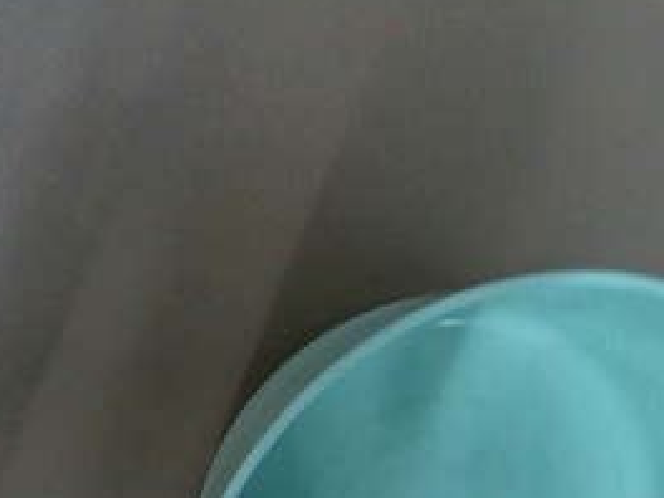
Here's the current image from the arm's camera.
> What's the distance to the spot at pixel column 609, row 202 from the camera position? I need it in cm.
20.3cm
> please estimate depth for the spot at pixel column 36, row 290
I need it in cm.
17.0cm
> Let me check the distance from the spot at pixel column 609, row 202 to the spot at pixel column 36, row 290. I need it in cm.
11.2cm
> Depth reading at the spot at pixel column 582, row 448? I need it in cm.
20.9cm
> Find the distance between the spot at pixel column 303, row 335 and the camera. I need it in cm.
18.7cm
